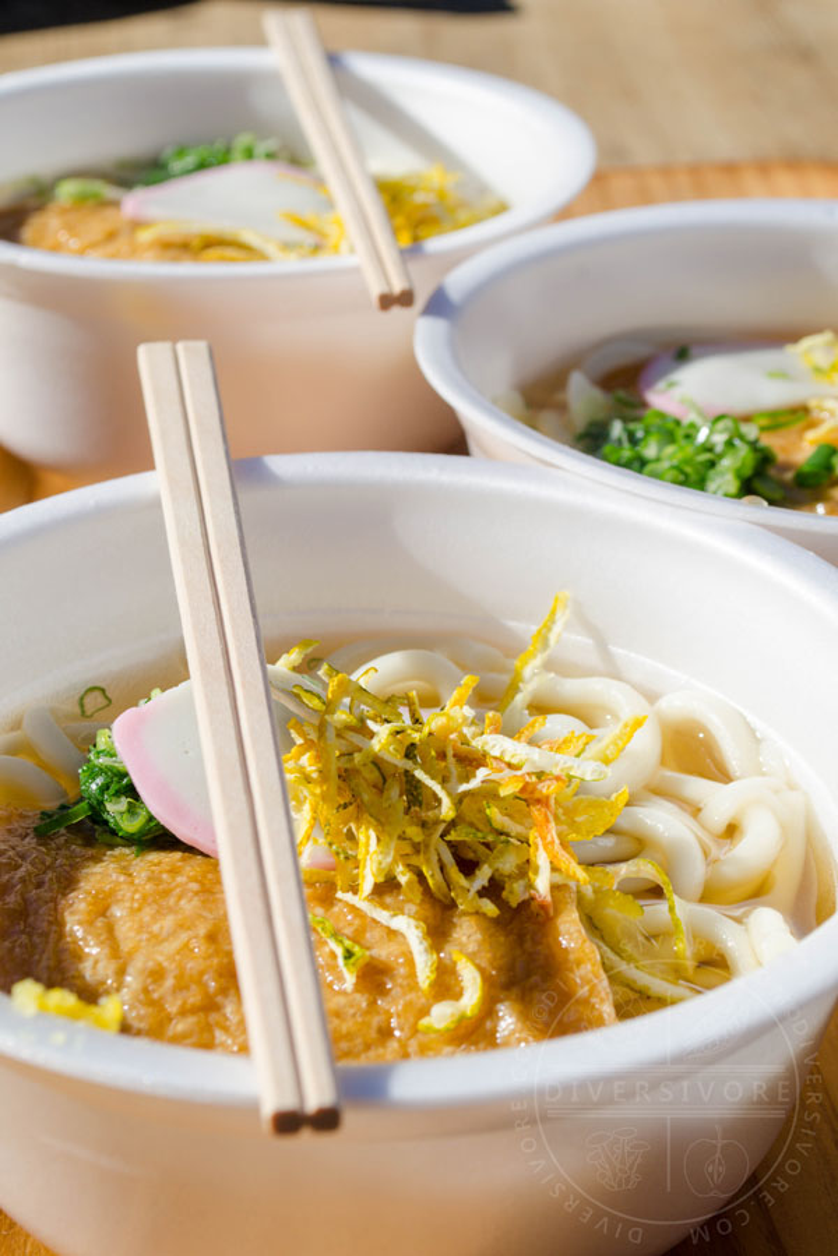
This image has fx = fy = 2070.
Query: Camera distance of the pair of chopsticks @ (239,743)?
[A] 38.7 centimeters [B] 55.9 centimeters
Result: A
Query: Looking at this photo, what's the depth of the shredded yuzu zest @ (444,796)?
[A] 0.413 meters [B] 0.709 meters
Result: A
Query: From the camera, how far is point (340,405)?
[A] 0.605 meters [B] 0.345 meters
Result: A
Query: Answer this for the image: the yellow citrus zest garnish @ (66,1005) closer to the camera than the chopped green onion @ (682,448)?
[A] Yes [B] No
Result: A
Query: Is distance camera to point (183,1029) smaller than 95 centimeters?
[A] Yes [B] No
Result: A
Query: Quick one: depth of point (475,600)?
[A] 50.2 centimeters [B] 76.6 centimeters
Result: A
